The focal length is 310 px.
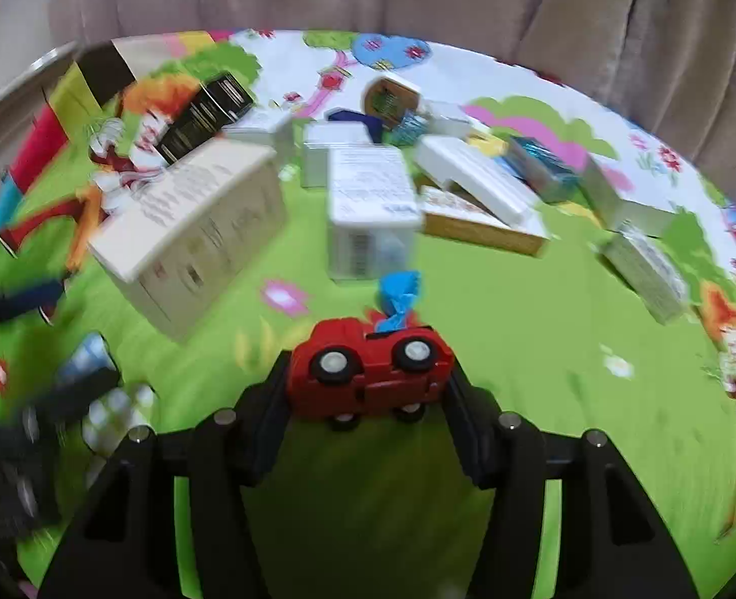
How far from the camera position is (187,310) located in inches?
4.88

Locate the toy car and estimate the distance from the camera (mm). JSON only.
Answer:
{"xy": [370, 372], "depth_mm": 93}

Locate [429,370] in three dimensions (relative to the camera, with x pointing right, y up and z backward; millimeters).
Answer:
(19, -22, -91)

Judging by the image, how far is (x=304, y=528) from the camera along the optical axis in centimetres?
9.0

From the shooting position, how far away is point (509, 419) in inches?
2.98

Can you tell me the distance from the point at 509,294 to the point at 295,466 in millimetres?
132

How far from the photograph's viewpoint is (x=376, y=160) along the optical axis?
0.492ft

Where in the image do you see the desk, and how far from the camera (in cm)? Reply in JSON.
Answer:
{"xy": [541, 357], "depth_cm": 13.2}

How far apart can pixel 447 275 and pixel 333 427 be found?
9.6cm

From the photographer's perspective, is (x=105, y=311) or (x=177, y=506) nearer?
(x=177, y=506)

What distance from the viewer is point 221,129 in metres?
0.18

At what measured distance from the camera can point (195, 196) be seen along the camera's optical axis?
0.11m

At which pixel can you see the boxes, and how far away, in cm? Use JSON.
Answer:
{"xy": [370, 199], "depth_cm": 13.0}

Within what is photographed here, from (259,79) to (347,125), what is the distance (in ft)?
0.63

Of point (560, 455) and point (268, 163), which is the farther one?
point (268, 163)

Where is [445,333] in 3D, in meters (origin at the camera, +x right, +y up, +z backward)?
(0.036, -0.016, -0.140)

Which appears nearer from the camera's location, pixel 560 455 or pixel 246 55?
pixel 560 455

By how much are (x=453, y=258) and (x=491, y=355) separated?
6.0 centimetres

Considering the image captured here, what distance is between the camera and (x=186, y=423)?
0.353 feet

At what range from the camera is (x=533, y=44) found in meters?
0.23
